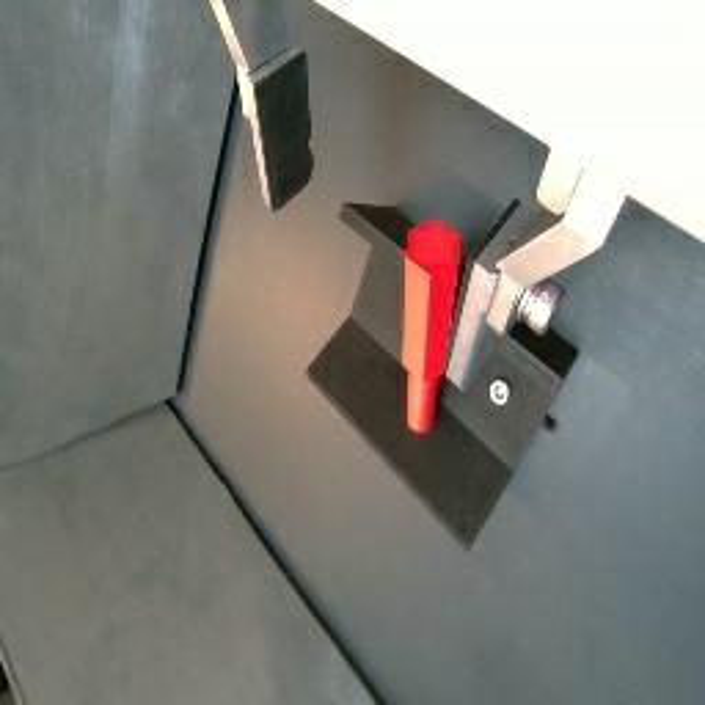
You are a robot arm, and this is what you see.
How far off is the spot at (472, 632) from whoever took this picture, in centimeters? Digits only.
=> 26.2
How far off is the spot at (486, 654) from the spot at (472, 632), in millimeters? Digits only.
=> 12
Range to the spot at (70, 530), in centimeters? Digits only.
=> 38.9
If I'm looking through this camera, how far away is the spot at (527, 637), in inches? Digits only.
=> 9.5
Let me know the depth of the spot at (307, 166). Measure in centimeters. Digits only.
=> 16.8
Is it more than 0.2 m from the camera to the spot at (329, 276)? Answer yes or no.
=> yes
